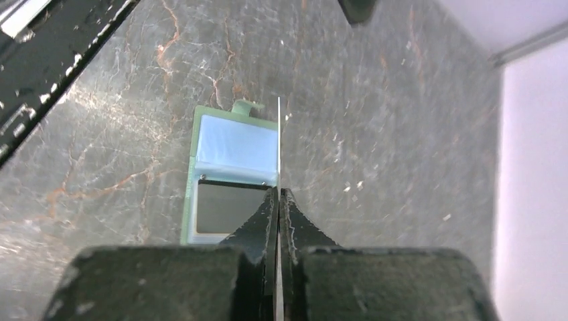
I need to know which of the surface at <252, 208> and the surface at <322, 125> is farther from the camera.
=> The surface at <322, 125>
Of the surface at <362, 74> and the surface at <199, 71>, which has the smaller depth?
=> The surface at <199, 71>
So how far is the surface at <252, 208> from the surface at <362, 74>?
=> 294 millimetres
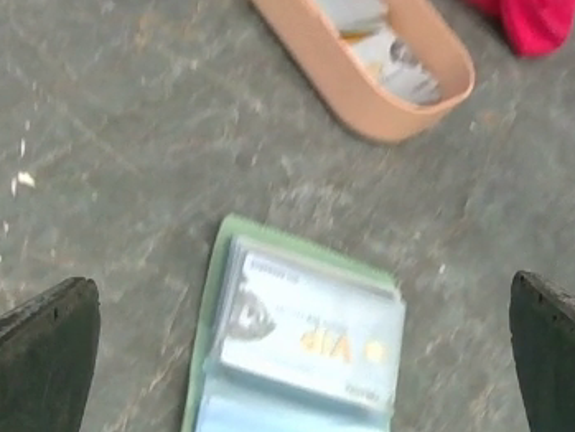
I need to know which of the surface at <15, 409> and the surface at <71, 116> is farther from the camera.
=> The surface at <71, 116>
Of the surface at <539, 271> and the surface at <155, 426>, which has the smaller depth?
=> The surface at <155, 426>
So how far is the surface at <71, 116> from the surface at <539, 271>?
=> 304 millimetres
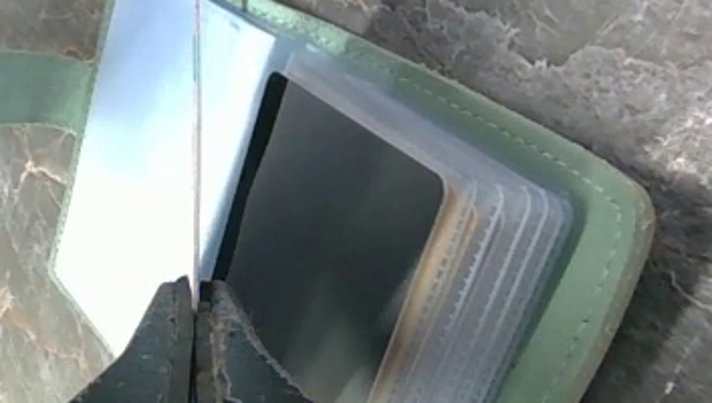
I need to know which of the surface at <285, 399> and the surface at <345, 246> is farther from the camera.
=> The surface at <345, 246>
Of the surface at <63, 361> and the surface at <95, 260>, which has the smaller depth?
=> The surface at <95, 260>
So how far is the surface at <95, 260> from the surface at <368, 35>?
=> 101 millimetres
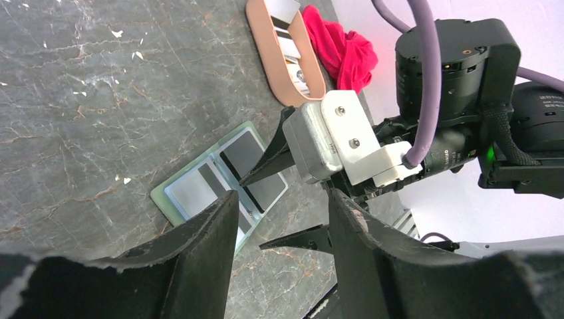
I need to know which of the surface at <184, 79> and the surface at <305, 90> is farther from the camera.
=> The surface at <305, 90>
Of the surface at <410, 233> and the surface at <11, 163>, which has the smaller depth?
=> The surface at <11, 163>
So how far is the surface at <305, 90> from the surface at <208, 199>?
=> 278 millimetres
